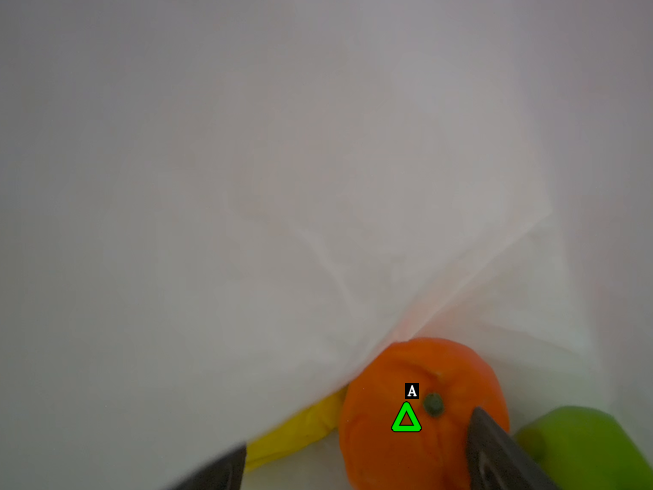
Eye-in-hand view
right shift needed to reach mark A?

yep

